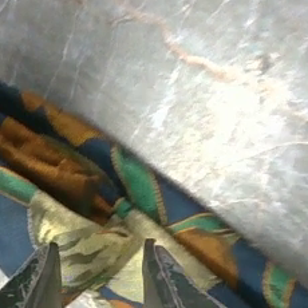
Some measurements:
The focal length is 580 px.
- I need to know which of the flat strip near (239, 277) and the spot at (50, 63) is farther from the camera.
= spot at (50, 63)
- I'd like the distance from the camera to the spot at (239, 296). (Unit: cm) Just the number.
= 17.7
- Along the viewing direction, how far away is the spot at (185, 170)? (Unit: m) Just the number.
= 0.193
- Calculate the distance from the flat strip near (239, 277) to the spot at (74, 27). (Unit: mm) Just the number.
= 105
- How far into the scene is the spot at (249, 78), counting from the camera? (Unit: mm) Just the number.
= 186
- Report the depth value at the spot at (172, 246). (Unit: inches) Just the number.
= 7.2
